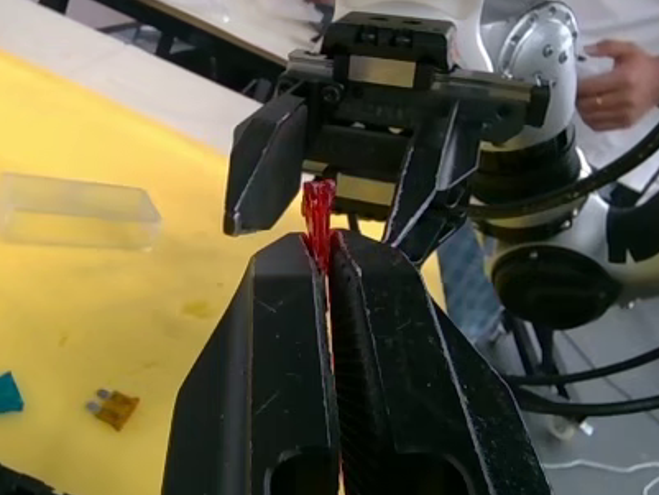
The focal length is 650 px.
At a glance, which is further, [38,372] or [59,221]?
[59,221]

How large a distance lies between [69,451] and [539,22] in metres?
0.265

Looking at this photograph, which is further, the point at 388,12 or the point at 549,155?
the point at 549,155

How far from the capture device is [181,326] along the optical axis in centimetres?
34.7

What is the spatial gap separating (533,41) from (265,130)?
16.5 cm

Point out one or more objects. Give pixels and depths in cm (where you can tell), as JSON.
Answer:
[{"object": "small red fuse", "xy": [317, 214], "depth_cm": 9.8}, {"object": "person", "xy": [651, 74]}, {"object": "clear cover", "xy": [74, 211]}]

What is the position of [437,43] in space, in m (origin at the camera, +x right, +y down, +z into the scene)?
(0.031, -0.059, 0.188)

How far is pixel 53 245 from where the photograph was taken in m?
0.356

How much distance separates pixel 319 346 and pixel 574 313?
1.097 ft

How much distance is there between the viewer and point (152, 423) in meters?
0.283

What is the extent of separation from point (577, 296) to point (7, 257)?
30.8cm

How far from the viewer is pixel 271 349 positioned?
0.068 meters

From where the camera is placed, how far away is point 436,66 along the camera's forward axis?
0.191m

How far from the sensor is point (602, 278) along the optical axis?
36.4 cm

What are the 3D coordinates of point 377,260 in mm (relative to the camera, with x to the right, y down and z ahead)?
(6, 1, 82)

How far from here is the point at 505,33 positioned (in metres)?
0.277

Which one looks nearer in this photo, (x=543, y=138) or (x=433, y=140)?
(x=433, y=140)

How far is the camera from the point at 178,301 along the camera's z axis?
14.32 inches
